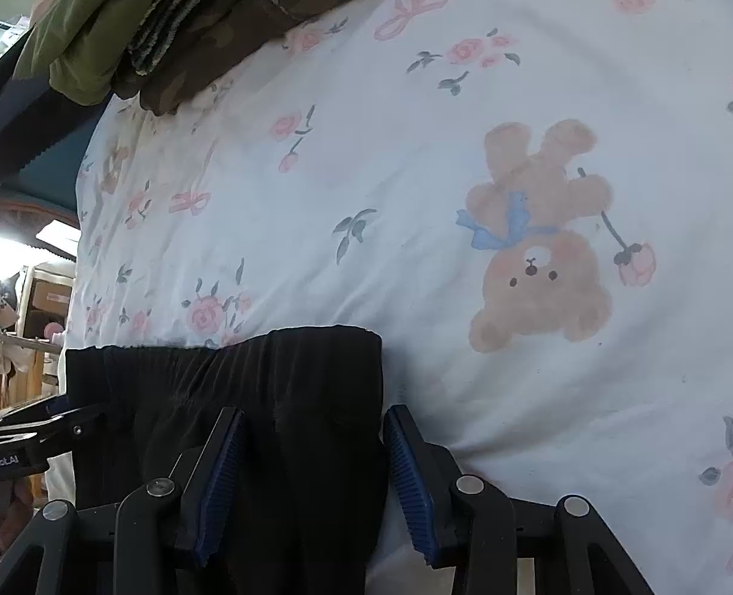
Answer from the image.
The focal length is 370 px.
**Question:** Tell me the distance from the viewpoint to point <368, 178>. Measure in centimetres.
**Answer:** about 14.3 centimetres

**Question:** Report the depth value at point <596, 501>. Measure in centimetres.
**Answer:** about 7.3 centimetres

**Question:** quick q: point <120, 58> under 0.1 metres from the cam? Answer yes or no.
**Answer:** no

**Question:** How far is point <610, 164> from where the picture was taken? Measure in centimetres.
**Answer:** about 9.1 centimetres

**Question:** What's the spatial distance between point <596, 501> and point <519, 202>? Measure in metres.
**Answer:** about 0.089 metres

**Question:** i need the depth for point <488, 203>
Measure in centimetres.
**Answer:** about 11.3 centimetres

